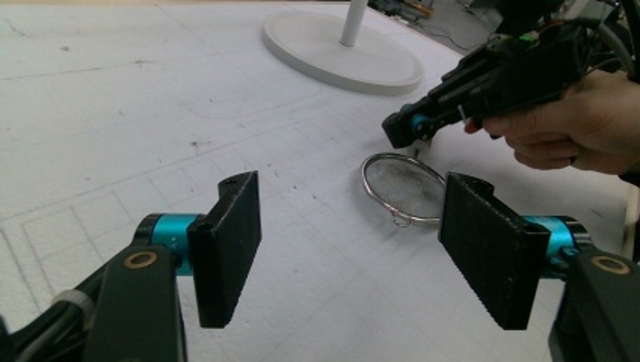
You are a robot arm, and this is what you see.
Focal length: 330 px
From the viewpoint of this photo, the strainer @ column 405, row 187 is 24.9 cm away.
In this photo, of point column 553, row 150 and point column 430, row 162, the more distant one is point column 430, row 162.
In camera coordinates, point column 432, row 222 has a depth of 22.4 cm.
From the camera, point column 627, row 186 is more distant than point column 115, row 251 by 19.7 cm.
